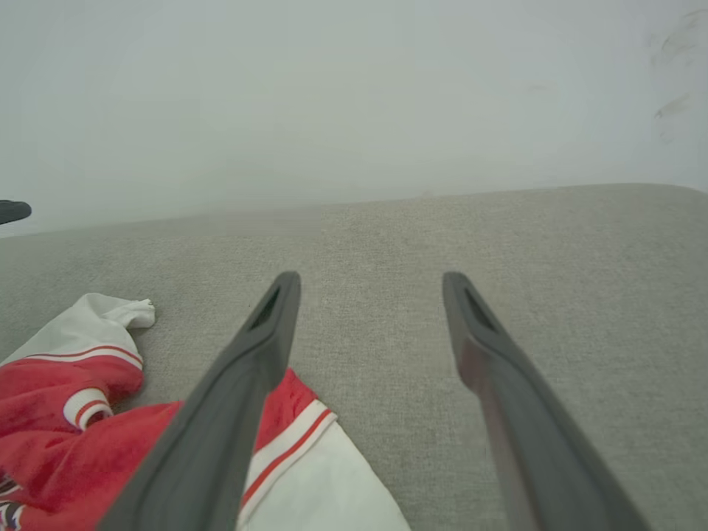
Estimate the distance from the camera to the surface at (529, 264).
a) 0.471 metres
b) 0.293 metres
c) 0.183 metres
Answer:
b) 0.293 metres
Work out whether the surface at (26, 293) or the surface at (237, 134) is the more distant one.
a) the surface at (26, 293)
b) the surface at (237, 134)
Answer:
b) the surface at (237, 134)
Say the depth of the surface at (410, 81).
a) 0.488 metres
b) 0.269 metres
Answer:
a) 0.488 metres
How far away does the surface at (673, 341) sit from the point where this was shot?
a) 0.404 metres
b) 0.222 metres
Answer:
b) 0.222 metres
